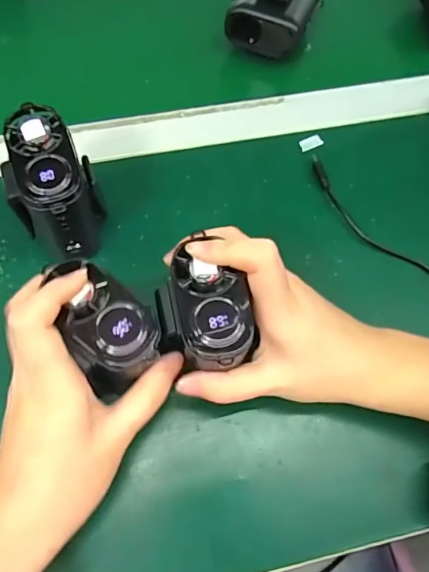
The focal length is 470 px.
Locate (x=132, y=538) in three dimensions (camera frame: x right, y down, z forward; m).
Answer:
(-0.047, 0.145, 0.275)

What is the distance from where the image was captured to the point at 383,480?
0.957ft

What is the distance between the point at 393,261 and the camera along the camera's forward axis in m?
0.35

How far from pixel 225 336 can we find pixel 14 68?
69.2 centimetres

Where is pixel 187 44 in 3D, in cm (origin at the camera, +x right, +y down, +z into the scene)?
(-4.5, -39.8, 76.4)

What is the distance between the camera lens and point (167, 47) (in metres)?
0.77

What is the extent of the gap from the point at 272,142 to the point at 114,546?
311 millimetres

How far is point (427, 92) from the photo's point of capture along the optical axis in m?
0.41

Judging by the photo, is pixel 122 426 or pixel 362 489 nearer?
pixel 122 426

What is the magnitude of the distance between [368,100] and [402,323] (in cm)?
20.6

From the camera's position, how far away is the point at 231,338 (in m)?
0.24

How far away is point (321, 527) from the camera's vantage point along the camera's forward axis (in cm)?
29.1

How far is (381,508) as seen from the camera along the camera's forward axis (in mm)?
291

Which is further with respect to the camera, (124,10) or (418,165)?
(124,10)

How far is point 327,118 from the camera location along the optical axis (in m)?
0.40

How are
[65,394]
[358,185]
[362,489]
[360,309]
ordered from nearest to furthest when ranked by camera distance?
[65,394], [362,489], [360,309], [358,185]

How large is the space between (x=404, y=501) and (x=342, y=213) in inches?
7.74

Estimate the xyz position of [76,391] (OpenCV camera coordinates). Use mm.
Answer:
(-67, 51, 227)

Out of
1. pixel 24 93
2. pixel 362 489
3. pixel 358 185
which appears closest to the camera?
pixel 362 489

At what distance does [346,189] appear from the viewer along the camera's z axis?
38.1 centimetres

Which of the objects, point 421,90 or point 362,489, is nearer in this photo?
point 362,489

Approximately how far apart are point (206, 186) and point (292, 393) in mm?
176

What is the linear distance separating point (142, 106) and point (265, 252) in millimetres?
632
